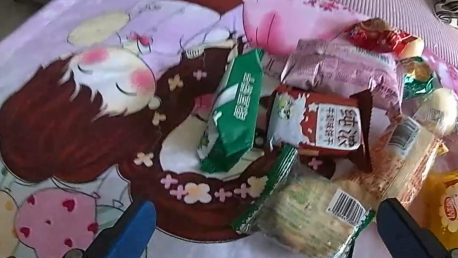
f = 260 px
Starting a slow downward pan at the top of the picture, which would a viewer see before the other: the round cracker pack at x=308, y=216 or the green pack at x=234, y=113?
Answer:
The green pack.
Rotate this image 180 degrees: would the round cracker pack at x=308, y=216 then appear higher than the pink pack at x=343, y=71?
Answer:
Yes.
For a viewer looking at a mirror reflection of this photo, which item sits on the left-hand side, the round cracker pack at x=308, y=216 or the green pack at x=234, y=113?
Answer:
The round cracker pack.
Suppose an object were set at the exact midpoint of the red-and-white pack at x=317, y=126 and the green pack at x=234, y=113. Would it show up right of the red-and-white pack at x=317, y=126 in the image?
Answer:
No.
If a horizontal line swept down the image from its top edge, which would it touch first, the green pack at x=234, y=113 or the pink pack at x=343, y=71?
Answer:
The pink pack.
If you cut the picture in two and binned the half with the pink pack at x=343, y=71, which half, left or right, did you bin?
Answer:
Right.
